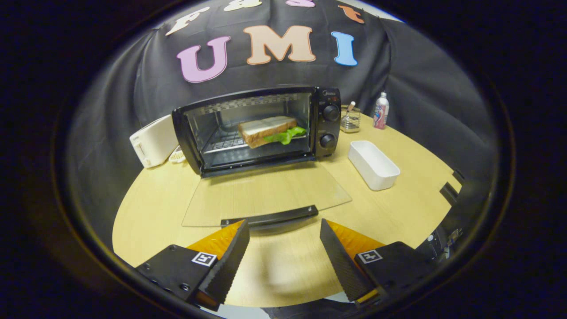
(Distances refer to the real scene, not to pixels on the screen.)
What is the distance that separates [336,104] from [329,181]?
0.18 metres

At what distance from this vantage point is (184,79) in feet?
1.51

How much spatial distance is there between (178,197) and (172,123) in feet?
1.24

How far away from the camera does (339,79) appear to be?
2.145 feet

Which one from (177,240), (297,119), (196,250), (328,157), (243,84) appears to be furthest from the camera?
(243,84)

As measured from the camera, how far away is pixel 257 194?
0.900 ft

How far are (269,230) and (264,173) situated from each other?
15.4 centimetres

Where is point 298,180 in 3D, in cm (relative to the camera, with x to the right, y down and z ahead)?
(2.4, 3.7, 29.9)

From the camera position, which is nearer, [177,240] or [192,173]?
[177,240]

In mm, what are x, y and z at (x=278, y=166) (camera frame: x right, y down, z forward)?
(-20, 4, 342)

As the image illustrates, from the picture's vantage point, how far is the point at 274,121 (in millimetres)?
298

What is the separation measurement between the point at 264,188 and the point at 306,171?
10.3 centimetres

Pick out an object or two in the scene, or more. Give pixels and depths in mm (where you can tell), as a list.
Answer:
- bottle (381, 112): 490 mm
- white toaster (152, 141)
- small glass jar (350, 120)
- white rectangular tray (373, 164)
- toaster oven (261, 128): 277 mm

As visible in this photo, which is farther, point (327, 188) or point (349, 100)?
point (349, 100)

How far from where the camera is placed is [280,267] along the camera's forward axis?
15.3 cm

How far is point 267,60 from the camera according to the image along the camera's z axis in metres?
0.51

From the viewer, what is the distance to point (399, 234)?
0.538ft

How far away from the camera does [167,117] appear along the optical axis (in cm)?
38.6
